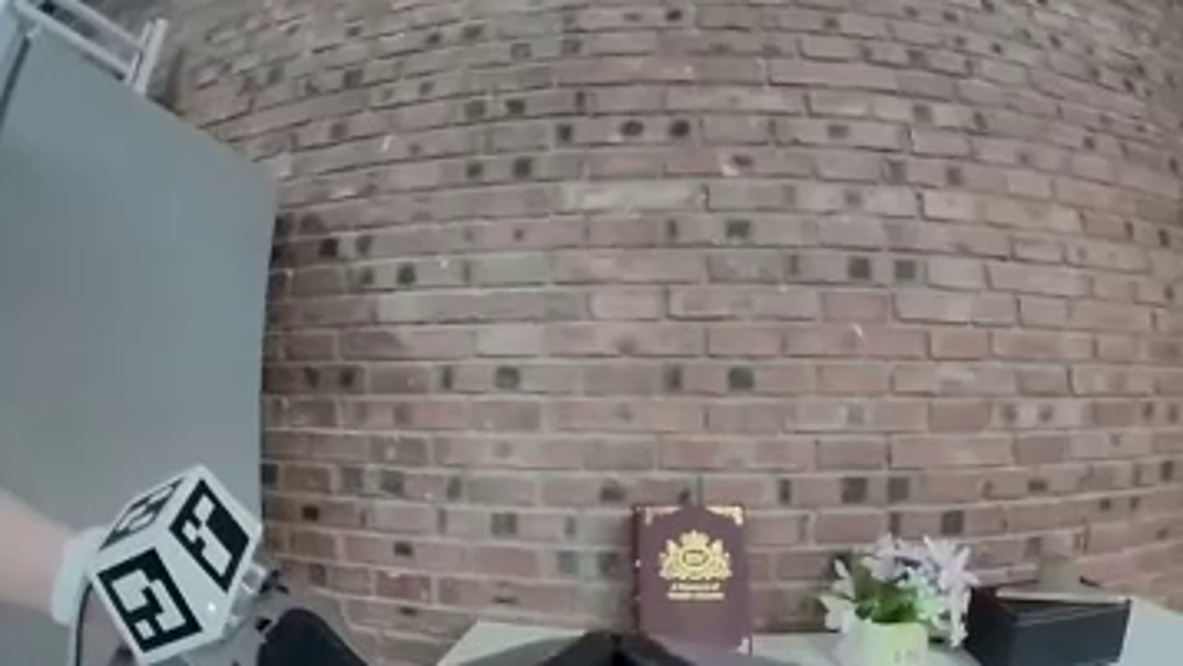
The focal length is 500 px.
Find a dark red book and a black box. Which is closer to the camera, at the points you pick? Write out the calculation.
Dark red book: pixel (687, 548), depth ≈ 68.3 cm
Black box: pixel (1032, 637), depth ≈ 48.6 cm
Depths: 48.6 < 68.3
Closer to the camera: black box
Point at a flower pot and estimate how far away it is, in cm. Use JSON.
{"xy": [886, 654], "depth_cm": 55.8}
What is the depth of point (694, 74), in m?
0.775
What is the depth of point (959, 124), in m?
0.732
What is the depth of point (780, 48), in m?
0.764
